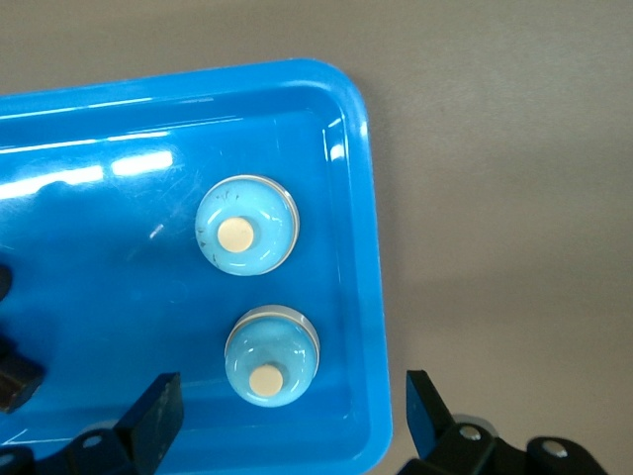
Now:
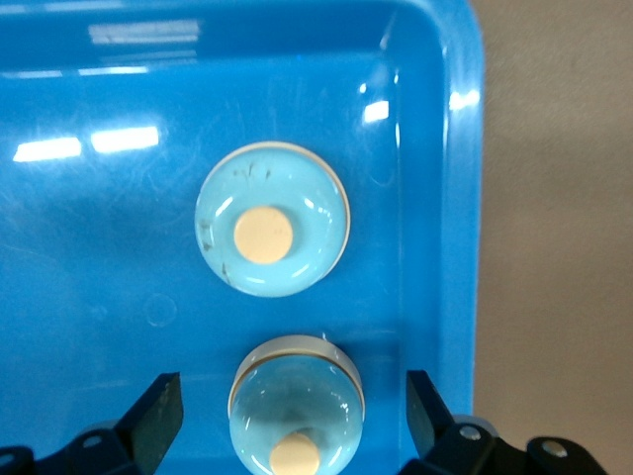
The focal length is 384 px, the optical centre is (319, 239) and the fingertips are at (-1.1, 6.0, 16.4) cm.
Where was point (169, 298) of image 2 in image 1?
[182, 282]
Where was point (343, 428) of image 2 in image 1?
[299, 362]
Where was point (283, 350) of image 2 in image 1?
[259, 313]
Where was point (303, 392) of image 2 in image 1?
[271, 339]
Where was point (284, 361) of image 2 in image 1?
[260, 320]
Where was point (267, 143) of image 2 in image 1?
[240, 176]
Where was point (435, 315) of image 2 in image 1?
[355, 283]
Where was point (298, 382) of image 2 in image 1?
[268, 333]
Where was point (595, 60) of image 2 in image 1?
[457, 106]
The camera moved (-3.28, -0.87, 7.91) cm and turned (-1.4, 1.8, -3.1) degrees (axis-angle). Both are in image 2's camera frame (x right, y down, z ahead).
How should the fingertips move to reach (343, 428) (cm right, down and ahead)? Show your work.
In image 1: (299, 362)
Lens distortion: small
Corrected for the turn = (299, 362) rotated by (1.4, -1.8, 3.1) degrees = (281, 350)
Disparity in y = 350 - 428 = -78 px
Pixels from centre = 350 - 239 = 111 px
Depth = (focal length × move down - pixels from centre × move ahead) / disparity = (384 × (-0.87) - 111 × 7.91) / (-78) = (-334.08 - 878.01) / (-78) = -1212.09 / (-78) = 15.5 cm
Right of the camera = (x - centre x) × depth / focal length = (343 - 319) × 15.5 / 384 = 1.0 cm
Down from the camera = (y - centre y) × depth / focal length = (428 - 239) × 15.5 / 384 = 7.6 cm
From the fingertips = (right, down, depth) - fingertips = (1.0, 7.6, 15.5) - (-1.1, 6.0, 16.4) = (2.1, 1.6, -0.9) cm
Would closing now pinch that exact spot? maybe
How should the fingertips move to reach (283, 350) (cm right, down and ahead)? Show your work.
In image 1: (259, 313)
Lens distortion: small
Corrected for the turn = (259, 313) rotated by (1.4, -1.8, 3.1) degrees = (243, 300)
Disparity in y = 300 - 350 = -50 px
Pixels from centre = 300 - 239 = 61 px
Depth = (focal length × move down - pixels from centre × move ahead) / disparity = (384 × (-0.87) - 61 × 7.91) / (-50) = (-334.08 - 482.51) / (-50) = -816.59 / (-50) = 16.3 cm
Right of the camera = (x - centre x) × depth / focal length = (283 - 319) × 16.3 / 384 = -1.5 cm
Down from the camera = (y - centre y) × depth / focal length = (350 - 239) × 16.3 / 384 = 4.7 cm
From the fingertips = (right, down, depth) - fingertips = (-1.5, 4.7, 16.3) - (-1.1, 6.0, 16.4) = (-0.4, -1.3, -0.1) cm
Would closing now pinch that exact spot? maybe
